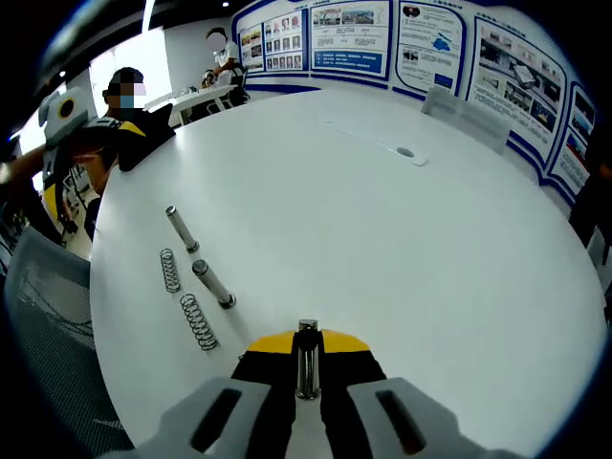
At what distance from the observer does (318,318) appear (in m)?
0.152

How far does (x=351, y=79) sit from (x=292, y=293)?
8.403 feet

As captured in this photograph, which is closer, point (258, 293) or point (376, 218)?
point (258, 293)

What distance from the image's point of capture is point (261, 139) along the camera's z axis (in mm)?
387

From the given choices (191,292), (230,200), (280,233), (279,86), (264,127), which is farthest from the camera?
(279,86)

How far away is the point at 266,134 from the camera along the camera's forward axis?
1.332 ft

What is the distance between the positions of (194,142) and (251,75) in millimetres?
3996

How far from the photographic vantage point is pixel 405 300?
160 millimetres

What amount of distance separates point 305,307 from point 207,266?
84 mm

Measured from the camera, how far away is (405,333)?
0.460ft

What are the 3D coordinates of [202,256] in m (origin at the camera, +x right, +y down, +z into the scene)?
(-0.113, 0.021, 0.192)

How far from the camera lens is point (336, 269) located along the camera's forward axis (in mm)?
183

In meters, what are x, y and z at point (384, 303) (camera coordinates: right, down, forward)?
(0.065, 0.058, 0.159)

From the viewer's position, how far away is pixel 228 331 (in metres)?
0.143

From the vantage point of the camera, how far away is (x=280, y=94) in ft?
9.107

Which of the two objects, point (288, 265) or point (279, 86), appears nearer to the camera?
point (288, 265)

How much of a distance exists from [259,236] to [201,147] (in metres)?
0.337

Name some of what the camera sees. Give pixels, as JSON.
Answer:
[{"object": "short silver metal pin", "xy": [306, 367]}]
